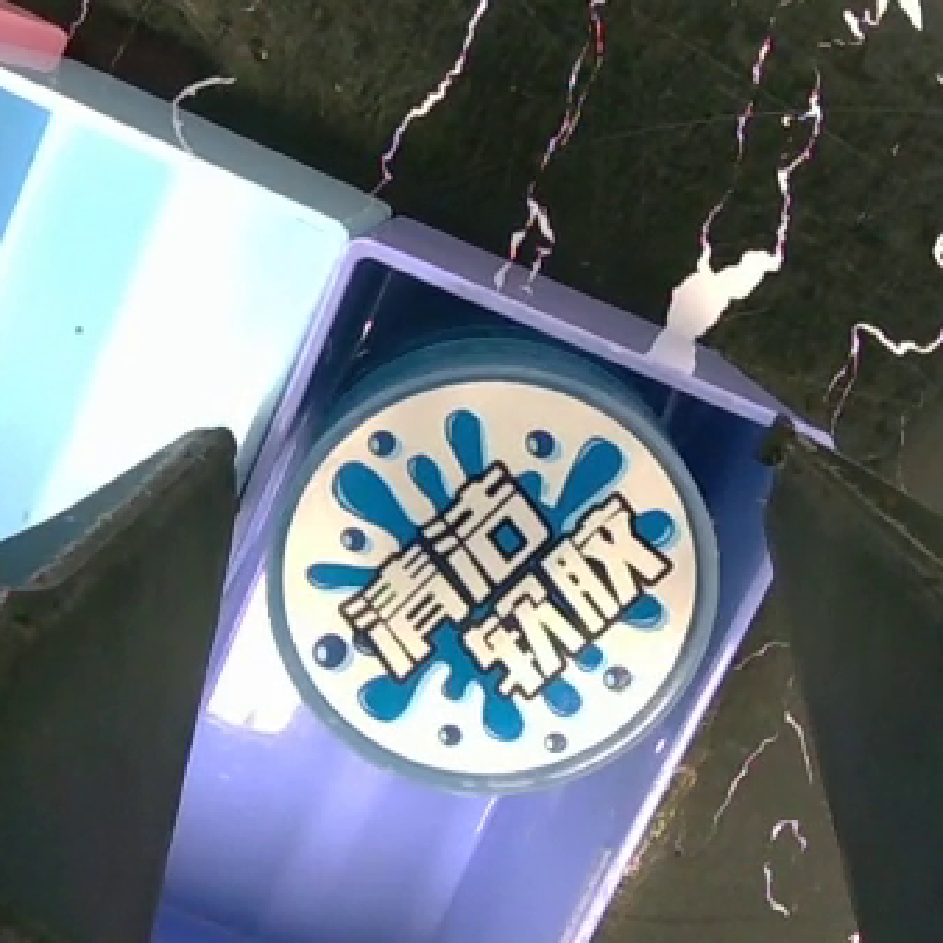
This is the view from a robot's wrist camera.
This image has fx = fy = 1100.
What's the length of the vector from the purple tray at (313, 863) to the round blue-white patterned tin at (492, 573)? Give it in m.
0.126 metres

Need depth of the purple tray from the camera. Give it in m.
0.238 metres

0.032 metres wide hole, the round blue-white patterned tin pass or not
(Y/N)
N

